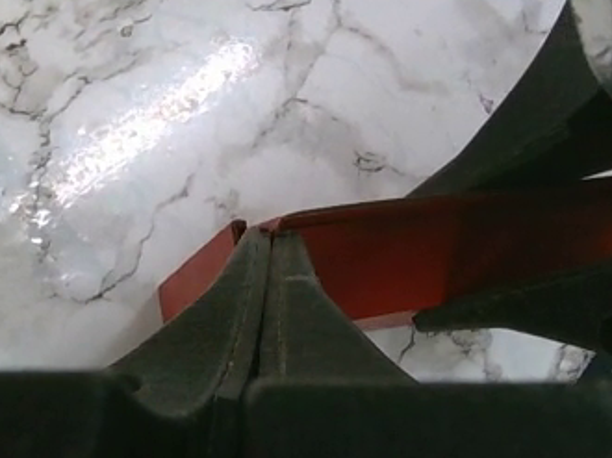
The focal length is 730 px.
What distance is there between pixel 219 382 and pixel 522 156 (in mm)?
96

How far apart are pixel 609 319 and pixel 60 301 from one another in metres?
0.157

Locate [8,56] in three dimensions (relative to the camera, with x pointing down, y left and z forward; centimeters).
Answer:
(-5.5, 9.6, 22.8)

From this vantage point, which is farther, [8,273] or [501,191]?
[8,273]

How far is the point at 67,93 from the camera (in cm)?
23.4

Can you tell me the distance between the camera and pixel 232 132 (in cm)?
25.7

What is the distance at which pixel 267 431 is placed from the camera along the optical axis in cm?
3.4

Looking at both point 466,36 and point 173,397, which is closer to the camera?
point 173,397

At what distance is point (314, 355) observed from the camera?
8.7 cm

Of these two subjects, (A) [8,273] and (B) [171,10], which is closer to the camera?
(A) [8,273]

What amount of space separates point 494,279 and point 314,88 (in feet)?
0.399

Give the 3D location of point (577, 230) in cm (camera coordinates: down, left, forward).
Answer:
(0.0, -7.1, 19.1)

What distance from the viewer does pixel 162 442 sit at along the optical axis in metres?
0.046

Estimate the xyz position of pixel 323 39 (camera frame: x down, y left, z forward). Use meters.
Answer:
(-0.075, -0.007, 0.281)

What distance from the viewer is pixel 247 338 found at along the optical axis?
0.093m

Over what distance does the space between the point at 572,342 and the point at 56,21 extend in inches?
7.41

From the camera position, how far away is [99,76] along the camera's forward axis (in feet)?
0.788

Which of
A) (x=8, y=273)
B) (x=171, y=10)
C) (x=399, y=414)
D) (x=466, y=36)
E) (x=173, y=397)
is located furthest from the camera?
(x=466, y=36)

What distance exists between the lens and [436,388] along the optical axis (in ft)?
0.114

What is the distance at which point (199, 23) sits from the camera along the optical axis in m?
0.259

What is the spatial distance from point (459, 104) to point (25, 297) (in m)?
0.186

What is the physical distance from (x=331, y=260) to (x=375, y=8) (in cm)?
16.8

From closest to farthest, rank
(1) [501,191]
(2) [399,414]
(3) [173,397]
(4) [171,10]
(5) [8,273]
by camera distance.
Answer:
(2) [399,414]
(3) [173,397]
(1) [501,191]
(5) [8,273]
(4) [171,10]
